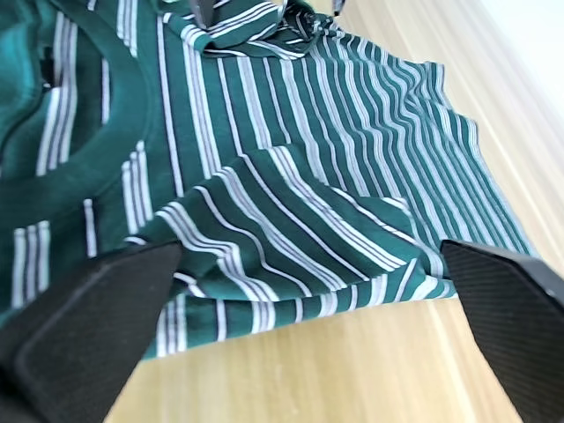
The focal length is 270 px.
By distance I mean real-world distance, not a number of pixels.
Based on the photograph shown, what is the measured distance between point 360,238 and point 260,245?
0.066m

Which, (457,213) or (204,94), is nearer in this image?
(204,94)

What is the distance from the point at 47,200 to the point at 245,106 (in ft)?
0.432

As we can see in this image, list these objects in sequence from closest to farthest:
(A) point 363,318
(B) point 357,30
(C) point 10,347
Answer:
(C) point 10,347
(A) point 363,318
(B) point 357,30

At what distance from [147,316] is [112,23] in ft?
0.628

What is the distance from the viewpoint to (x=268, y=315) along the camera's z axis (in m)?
0.136

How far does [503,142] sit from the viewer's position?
0.417 m

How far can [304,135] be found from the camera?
0.684ft

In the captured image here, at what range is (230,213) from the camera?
148mm

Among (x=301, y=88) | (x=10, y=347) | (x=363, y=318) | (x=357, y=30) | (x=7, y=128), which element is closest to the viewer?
(x=10, y=347)

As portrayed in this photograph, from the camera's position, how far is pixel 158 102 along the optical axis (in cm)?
16.2

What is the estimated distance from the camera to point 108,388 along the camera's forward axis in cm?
6.2

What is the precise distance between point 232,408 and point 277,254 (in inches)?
2.95

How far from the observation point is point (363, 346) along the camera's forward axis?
16.1cm

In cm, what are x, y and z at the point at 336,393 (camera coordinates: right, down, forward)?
(2.6, 8.8, 14.3)

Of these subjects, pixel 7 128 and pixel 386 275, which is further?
pixel 386 275

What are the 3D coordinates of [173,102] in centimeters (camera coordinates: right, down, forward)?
(-7.1, -7.7, 16.7)

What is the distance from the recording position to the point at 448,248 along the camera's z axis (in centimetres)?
8.8

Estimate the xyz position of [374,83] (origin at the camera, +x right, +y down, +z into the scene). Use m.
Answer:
(0.094, -0.155, 0.289)

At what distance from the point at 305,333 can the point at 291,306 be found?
1.8 cm

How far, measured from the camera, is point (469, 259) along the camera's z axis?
78 mm

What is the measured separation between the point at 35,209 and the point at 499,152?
0.511m
